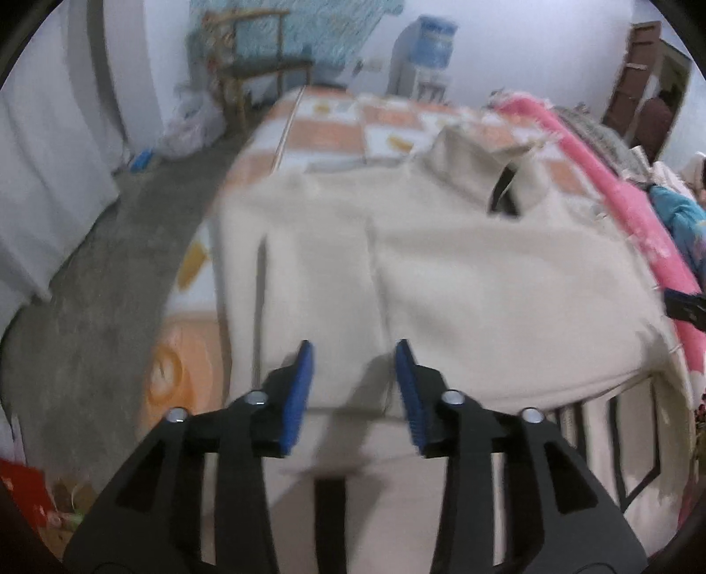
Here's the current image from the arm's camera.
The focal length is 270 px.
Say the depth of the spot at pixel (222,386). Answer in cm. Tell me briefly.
I'd estimate 13.2 cm.
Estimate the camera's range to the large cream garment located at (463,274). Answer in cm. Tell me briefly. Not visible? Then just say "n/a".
Somewhere near 17.5 cm.
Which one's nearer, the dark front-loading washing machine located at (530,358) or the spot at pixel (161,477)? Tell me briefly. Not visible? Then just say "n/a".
n/a
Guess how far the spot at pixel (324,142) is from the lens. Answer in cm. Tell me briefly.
I'd say 28.7 cm.
